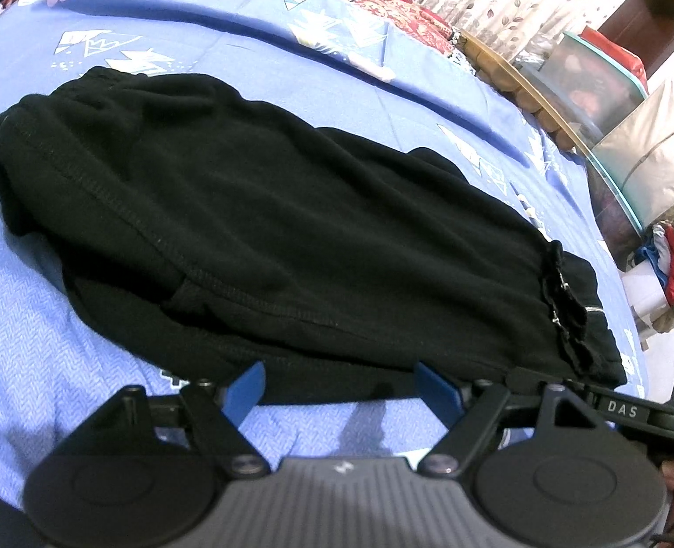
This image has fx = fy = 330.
Which is at less depth: the spot at pixel 270,433 or the spot at pixel 391,190?

the spot at pixel 270,433

How far back from the lens is the spot at pixel 215,26 in inches?

approximately 14.8 inches

The spot at pixel 306,538 — depth in inches?

approximately 1.5 inches

distance from the spot at pixel 299,256 to the spot at pixel 270,433 in inches?

approximately 3.9 inches

Is the spot at pixel 339,183 less than 13 inches away from where the picture was taken? Write 1 for yes and 0 for no.

1

Can you measure the spot at pixel 306,538 to the spot at pixel 324,16 in inches?

approximately 25.4 inches

Could you tell me how far apart the spot at pixel 339,183 and the spot at pixel 391,190 really are in inches?

approximately 1.7 inches

What's the z-distance of the spot at pixel 299,256 from the camera in inches?

approximately 7.4 inches

